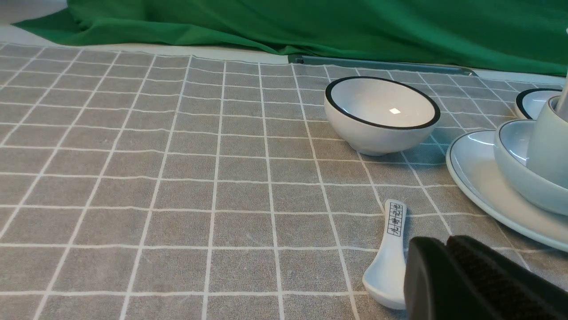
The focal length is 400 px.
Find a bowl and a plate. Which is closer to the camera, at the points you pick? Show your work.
Bowl: pixel (383, 116), depth ≈ 42.6 cm
Plate: pixel (541, 225), depth ≈ 33.9 cm
Comparison: 33.9 < 42.6
Closer to the camera: plate
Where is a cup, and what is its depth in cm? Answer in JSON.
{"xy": [547, 152], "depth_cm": 34.1}
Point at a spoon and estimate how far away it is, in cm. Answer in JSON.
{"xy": [383, 277], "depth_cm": 27.1}
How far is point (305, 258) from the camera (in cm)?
28.8
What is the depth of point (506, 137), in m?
0.38
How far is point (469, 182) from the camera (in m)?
0.37
